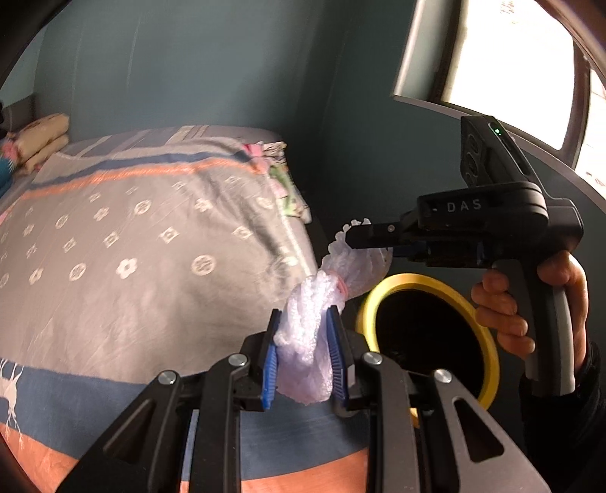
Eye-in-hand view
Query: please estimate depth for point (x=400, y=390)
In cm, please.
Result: 6.1
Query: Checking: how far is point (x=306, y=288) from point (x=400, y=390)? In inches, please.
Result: 3.6
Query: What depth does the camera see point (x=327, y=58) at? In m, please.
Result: 1.141
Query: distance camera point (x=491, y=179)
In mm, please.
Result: 119
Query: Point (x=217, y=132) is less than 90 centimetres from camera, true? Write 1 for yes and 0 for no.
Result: 0
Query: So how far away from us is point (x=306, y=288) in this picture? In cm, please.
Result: 14.5
